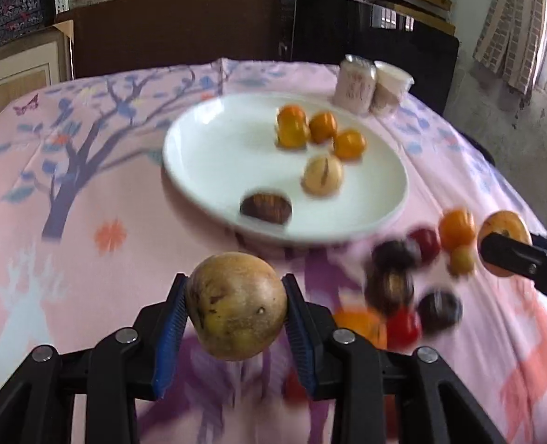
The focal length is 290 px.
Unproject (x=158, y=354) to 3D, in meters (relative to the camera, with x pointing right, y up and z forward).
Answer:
(-0.032, -0.039, 0.071)

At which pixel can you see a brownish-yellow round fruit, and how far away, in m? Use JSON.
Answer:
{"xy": [236, 306], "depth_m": 0.090}

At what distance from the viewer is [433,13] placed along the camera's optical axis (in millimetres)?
1059

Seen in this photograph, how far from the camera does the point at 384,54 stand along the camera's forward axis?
1.074m

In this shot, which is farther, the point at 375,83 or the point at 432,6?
the point at 432,6

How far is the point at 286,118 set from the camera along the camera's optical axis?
318 mm

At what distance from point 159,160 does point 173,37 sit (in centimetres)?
89.7

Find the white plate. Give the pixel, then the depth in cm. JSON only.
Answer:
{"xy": [220, 166], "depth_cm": 28.7}

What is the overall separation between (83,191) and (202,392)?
220 mm

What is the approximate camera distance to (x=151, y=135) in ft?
1.031

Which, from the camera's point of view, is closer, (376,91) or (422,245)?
(422,245)

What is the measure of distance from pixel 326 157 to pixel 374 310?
0.474 feet

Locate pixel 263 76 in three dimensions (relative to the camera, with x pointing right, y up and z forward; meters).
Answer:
(-0.013, 0.275, 0.494)

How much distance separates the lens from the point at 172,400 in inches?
5.59

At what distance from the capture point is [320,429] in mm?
144

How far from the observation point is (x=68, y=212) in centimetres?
22.0

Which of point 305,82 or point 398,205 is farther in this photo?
point 305,82

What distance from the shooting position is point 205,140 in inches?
12.06
